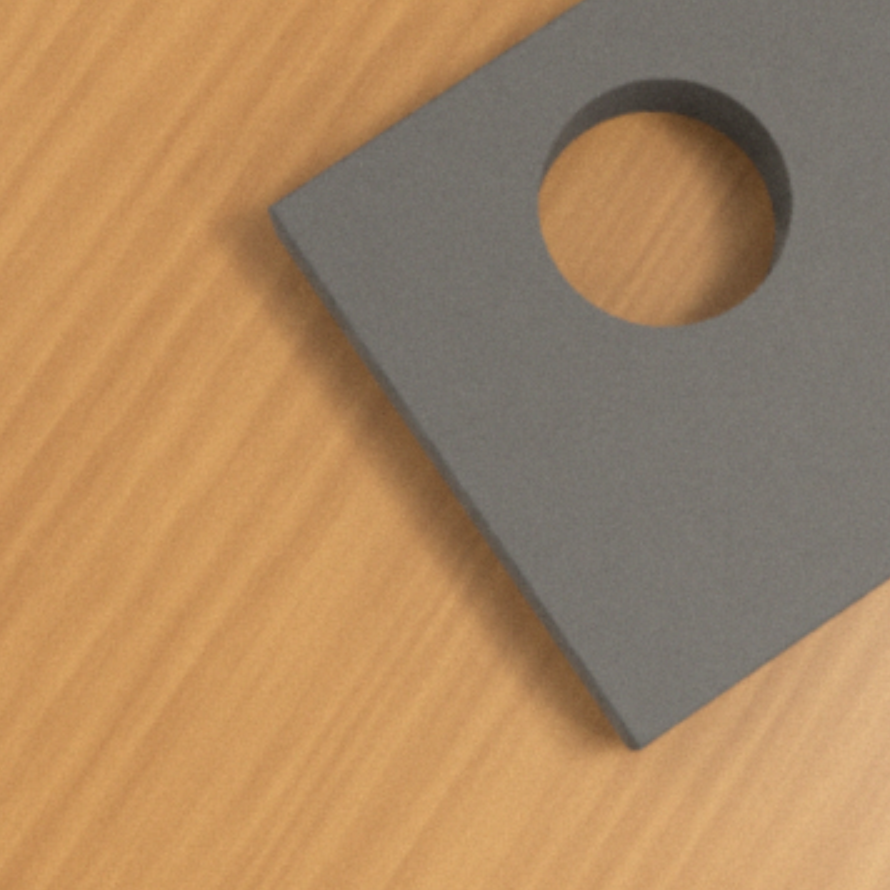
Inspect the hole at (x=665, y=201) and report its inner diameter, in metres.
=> 0.034 m
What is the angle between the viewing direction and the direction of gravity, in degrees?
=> 9°
